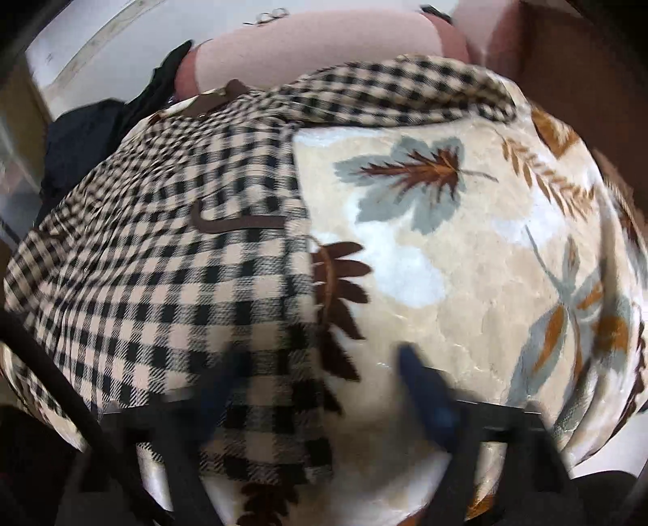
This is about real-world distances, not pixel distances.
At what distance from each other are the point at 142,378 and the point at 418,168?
0.893ft

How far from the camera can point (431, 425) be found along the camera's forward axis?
0.225ft

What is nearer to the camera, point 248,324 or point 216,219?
point 248,324

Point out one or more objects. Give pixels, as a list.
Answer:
- pink bolster (324, 45)

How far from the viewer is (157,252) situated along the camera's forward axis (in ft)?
0.57

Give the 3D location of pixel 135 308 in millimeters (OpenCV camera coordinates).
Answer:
(-138, 24, 149)

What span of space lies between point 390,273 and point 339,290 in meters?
0.03

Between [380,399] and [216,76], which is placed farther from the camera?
[216,76]

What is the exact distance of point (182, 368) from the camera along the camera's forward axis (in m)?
0.12

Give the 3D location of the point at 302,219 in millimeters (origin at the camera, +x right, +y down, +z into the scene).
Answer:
(-12, -40, 171)

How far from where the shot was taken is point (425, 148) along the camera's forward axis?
217 millimetres

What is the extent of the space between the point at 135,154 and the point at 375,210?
16.93 inches

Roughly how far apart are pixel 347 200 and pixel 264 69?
21.69 inches

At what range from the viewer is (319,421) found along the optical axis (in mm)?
105

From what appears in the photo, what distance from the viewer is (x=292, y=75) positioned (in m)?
0.46

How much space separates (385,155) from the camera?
0.702 ft

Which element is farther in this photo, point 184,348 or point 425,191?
point 425,191

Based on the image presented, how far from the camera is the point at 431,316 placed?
5.02 inches
